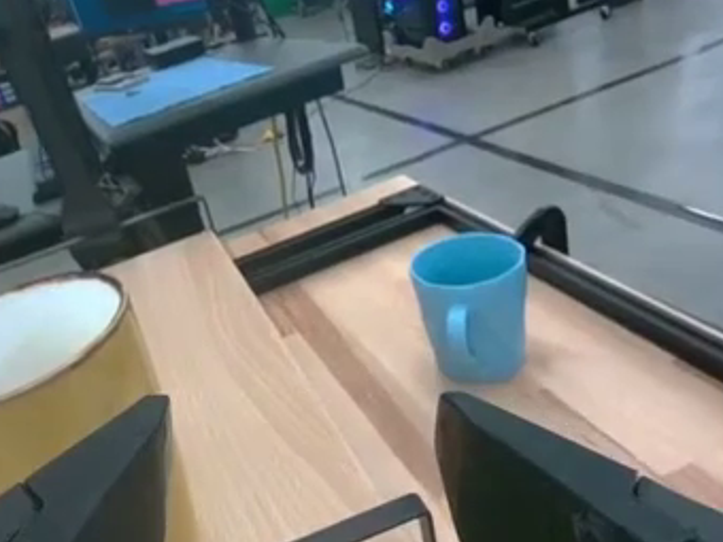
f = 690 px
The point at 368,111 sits 434 cm from the camera.
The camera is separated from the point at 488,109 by 387 cm.
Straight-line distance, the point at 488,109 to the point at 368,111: 79 cm.
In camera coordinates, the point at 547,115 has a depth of 360 cm.
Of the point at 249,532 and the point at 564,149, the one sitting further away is the point at 564,149.
